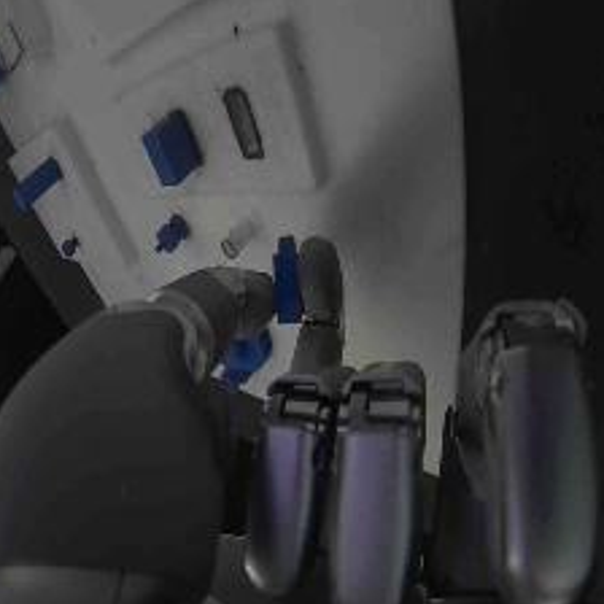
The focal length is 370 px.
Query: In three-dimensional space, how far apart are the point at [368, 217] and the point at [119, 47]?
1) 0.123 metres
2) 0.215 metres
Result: 1
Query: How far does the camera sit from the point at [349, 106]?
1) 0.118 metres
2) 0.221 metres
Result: 1
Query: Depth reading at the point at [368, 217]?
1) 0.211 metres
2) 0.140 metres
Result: 2
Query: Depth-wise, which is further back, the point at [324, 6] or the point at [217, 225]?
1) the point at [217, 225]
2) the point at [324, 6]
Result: 1
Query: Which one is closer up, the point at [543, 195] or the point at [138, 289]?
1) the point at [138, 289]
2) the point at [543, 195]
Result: 2
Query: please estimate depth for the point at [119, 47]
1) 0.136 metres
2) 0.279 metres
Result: 1
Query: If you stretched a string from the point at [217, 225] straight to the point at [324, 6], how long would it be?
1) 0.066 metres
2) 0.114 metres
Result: 2
